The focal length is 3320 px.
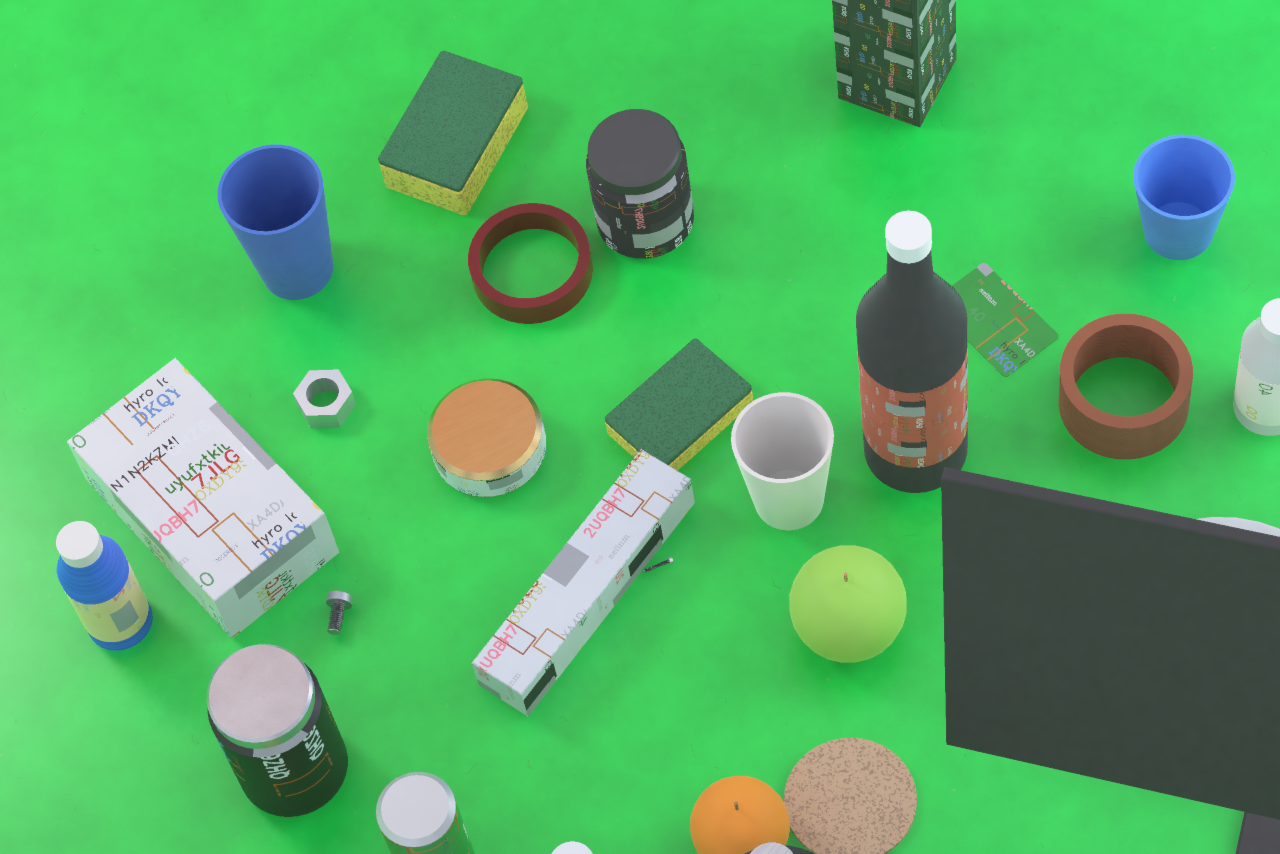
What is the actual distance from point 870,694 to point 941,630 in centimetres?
7.0

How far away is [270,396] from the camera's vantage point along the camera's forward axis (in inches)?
98.39

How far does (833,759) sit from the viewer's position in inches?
91.11

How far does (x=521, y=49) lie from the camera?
103.57 inches

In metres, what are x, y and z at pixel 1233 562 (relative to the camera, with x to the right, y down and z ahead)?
(0.328, 0.075, 1.834)

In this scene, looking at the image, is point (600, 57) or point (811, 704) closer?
point (811, 704)

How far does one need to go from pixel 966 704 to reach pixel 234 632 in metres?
0.580

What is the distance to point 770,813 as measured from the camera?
224.4cm

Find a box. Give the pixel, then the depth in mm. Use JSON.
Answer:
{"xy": [583, 582], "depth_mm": 2358}

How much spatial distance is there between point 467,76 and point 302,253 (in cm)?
21.0

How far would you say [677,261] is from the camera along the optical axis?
99.37 inches

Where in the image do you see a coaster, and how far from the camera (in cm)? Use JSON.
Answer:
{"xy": [850, 798], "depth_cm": 229.9}

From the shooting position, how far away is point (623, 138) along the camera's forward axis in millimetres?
2457

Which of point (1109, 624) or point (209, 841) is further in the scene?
point (209, 841)

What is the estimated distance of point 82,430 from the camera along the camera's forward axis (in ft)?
7.955

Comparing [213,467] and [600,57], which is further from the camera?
[600,57]

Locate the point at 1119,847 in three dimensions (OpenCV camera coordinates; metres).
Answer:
(0.328, 0.288, 2.269)

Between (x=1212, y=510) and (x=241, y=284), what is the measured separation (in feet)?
2.478

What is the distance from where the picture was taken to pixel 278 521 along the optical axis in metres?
2.374
